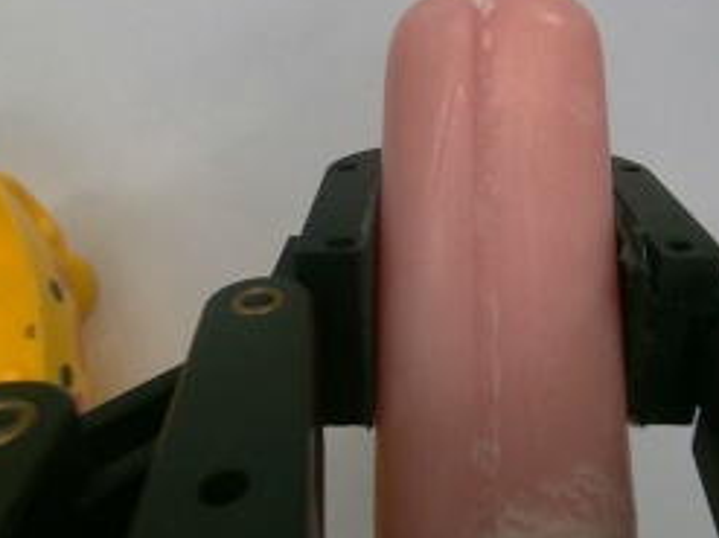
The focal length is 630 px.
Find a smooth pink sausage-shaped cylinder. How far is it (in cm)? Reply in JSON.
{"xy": [505, 466], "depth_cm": 7.2}
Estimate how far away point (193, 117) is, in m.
0.221
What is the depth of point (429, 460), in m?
0.075
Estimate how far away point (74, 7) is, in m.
0.235
